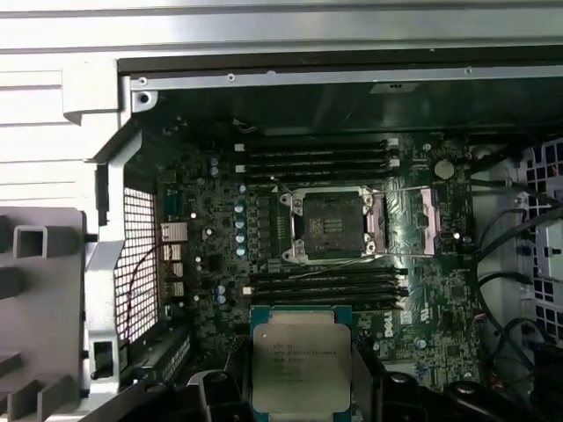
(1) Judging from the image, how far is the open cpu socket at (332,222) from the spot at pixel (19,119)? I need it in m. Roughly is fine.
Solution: 0.34 metres.
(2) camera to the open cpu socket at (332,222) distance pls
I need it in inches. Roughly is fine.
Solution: 14 inches.
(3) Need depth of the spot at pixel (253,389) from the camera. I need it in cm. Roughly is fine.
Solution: 15 centimetres.
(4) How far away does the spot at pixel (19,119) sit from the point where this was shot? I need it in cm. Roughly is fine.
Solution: 36 centimetres.
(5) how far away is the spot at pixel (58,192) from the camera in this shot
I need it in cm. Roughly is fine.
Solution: 36 centimetres.
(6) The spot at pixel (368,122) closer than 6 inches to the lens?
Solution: No.
